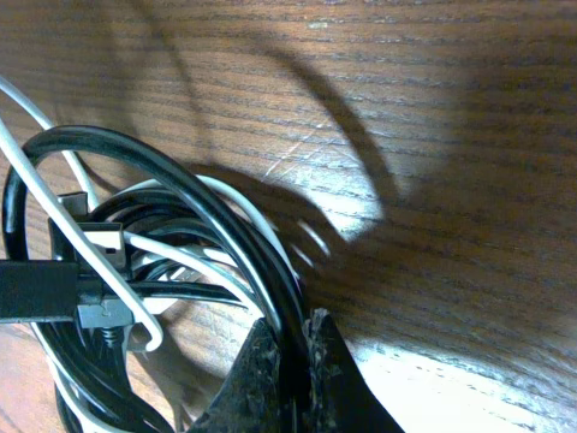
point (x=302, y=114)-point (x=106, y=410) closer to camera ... point (x=302, y=114)
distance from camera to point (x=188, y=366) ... 0.130 m
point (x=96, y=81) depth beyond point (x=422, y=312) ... 0.028 m
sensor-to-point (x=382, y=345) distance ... 0.096 m
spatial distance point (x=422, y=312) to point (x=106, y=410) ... 0.093 m
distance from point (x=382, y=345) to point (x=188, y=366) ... 0.069 m
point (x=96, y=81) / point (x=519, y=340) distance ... 0.131 m
